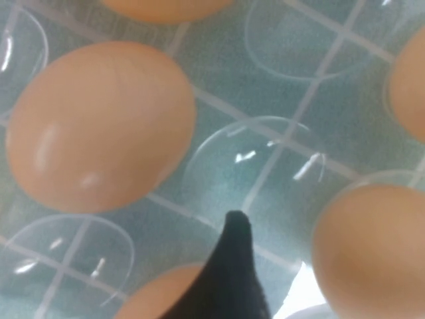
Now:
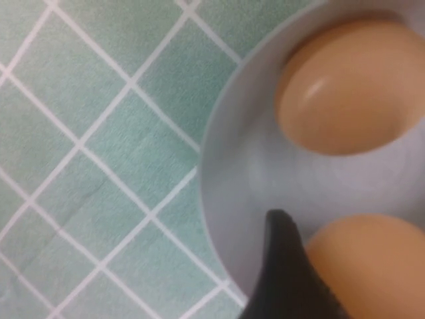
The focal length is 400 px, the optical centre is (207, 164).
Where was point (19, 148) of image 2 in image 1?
out of view
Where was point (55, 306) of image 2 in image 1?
out of view
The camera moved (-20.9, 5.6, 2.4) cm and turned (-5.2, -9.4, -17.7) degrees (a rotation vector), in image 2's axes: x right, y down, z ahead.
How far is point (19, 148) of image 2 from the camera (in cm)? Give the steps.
Match in image 1: out of view, so can't triangulate
Estimated depth: about 20.8 cm
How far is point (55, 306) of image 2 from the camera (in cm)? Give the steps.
Match in image 1: out of view, so can't triangulate
Estimated depth: about 22.6 cm
